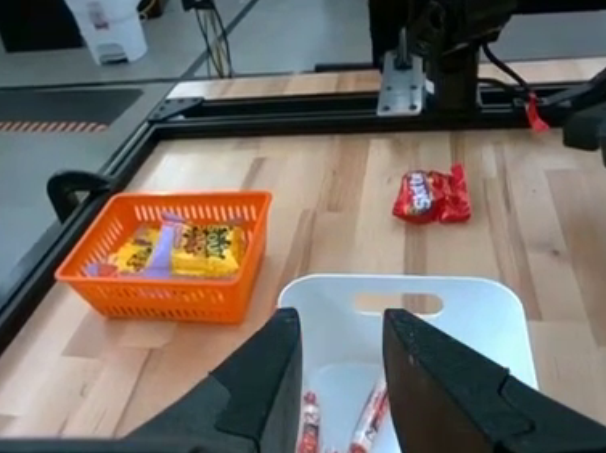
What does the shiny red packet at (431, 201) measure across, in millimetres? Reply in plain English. The width across the shiny red packet at (431, 201) works out to 68 millimetres.
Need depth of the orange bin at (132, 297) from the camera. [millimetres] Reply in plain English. The orange bin at (132, 297) appears at a camera distance of 404 millimetres.
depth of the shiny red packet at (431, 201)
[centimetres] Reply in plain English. Along the camera's viewing axis, the shiny red packet at (431, 201) is 46.5 centimetres out.
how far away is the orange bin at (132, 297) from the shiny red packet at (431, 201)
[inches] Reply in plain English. A string stretched from the shiny red packet at (431, 201) to the orange bin at (132, 297) would measure 10.5 inches.
